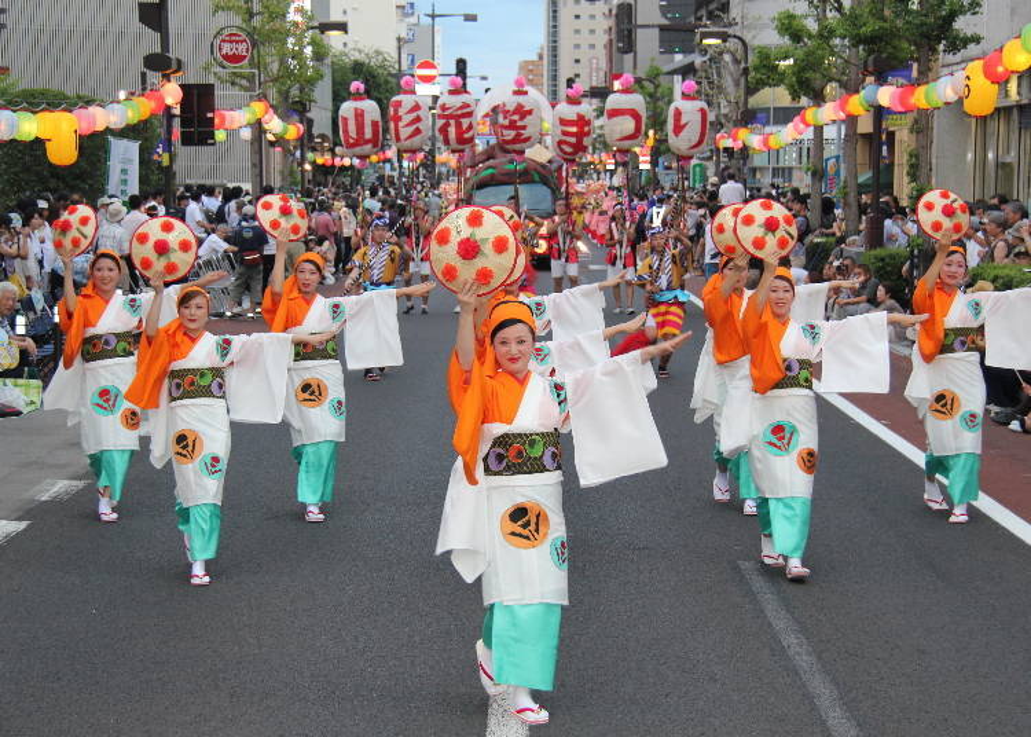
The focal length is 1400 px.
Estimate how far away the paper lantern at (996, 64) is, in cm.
1412.5
